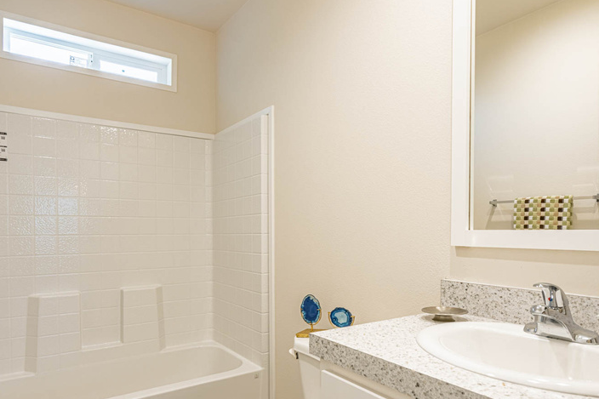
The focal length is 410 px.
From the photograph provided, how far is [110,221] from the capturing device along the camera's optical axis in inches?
106

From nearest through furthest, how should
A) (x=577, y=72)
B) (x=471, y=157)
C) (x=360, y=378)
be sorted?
(x=360, y=378) → (x=577, y=72) → (x=471, y=157)

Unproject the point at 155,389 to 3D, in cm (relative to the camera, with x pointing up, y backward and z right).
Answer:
(-96, -203, -73)

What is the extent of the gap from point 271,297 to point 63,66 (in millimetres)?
1895

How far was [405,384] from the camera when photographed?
785mm

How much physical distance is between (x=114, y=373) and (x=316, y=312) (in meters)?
1.51

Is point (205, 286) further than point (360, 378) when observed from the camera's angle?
Yes

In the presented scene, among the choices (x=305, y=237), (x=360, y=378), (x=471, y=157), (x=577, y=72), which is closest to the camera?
(x=360, y=378)

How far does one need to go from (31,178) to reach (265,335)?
1662mm

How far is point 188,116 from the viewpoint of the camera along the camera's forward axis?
3.07 m

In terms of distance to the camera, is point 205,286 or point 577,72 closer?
point 577,72

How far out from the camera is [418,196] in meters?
1.46

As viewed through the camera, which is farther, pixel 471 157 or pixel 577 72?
pixel 471 157

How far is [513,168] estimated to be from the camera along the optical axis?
1216 mm

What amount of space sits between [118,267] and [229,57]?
160 centimetres

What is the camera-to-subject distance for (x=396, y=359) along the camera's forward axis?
838 millimetres

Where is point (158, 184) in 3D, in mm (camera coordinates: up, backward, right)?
(98, -2887, -969)

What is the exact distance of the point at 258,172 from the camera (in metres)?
2.43

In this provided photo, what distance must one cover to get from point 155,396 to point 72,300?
35.6 inches

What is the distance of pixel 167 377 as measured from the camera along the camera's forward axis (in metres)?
2.71

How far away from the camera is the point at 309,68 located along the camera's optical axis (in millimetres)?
2096

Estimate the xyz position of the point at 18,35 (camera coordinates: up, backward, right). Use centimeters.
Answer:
(97, -259, -168)

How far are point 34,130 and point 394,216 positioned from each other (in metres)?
2.19
